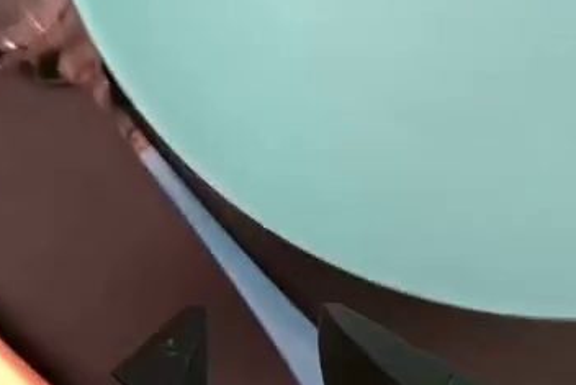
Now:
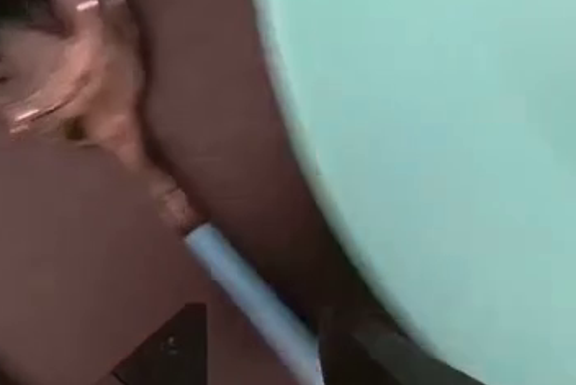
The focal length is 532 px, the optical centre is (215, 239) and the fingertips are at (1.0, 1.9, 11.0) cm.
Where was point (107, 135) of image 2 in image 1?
[81, 76]
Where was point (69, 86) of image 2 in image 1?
[48, 21]
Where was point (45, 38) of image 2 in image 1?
out of view
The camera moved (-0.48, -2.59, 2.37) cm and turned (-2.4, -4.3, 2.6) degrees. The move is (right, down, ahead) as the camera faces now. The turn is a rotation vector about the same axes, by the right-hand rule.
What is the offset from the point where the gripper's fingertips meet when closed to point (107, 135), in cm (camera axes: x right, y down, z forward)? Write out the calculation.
Match in image 1: (81, 76)
Lens distortion: small
Corrected for the turn = (81, 76) rotated by (2.4, 4.3, -2.6) degrees = (114, 60)
Shift in y = 60 - 135 = -75 px
Pixels from centre = 60 - 239 = -179 px
Depth = (focal length · move down - pixels from centre · move ahead) / shift = (532 · (-2.59) - (-179) · 2.37) / (-75) = (-1377.88 - (-424.23)) / (-75) = -953.65 / (-75) = 12.7 cm
Right of the camera = (x - centre x) · depth / focal length = (107 - 215) · 12.7 / 532 = -2.6 cm
Down from the camera = (y - centre y) · depth / focal length = (135 - 239) · 12.7 / 532 = -2.5 cm
From the fingertips = (right, down, depth) - fingertips = (-2.6, -2.5, 12.7) - (1.0, 1.9, 11.0) = (-3.6, -4.4, 1.7) cm
Is that point where the fingertips would close? no
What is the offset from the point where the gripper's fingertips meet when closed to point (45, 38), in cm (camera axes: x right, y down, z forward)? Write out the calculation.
Match in image 1: out of view, so can't triangulate
Estimated depth ≈ 12.0 cm
Right of the camera = (x - centre x) · depth / focal length = (45 - 215) · 12.0 / 532 = -3.8 cm
Down from the camera = (y - centre y) · depth / focal length = (38 - 239) · 12.0 / 532 = -4.5 cm
From the fingertips = (right, down, depth) - fingertips = (-3.8, -4.5, 12.0) - (1.0, 1.9, 11.0) = (-4.8, -6.4, 1.0) cm
Is that point where the fingertips would close? no
